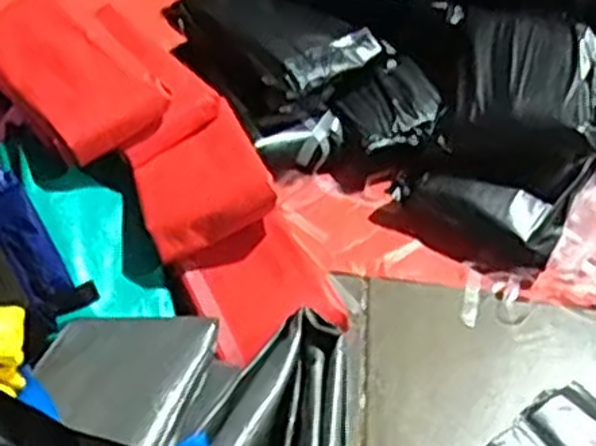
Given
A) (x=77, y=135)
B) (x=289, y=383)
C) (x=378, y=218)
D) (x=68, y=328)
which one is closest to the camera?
(x=289, y=383)

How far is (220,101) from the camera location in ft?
4.031

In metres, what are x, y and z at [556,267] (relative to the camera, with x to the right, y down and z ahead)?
(0.358, 0.062, 1.220)

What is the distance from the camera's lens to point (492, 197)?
125.0cm

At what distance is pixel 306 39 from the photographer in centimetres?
138.1

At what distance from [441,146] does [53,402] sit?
0.662 meters

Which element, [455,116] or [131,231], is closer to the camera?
[131,231]

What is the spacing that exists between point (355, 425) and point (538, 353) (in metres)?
0.273

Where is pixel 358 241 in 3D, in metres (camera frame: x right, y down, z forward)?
(0.085, 0.027, 1.247)

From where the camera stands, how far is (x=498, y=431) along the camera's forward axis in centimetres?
106.6

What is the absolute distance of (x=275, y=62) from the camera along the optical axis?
134.9 cm

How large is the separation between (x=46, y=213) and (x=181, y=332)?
28.7 centimetres

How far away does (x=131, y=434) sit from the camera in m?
0.848

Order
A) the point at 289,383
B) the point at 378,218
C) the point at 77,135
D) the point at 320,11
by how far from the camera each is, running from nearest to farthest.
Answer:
the point at 289,383 < the point at 77,135 < the point at 378,218 < the point at 320,11

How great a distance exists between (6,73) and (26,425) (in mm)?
911

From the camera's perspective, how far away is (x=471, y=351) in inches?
44.71

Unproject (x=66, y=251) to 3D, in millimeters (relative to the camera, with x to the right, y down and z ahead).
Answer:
(-299, 36, 1115)

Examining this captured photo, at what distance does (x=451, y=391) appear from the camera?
1.096 metres

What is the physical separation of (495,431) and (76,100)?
0.690 meters

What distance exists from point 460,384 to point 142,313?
0.414m

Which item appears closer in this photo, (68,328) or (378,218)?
(68,328)

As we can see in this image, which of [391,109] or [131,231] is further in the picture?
[391,109]

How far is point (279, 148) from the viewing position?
131.2 centimetres
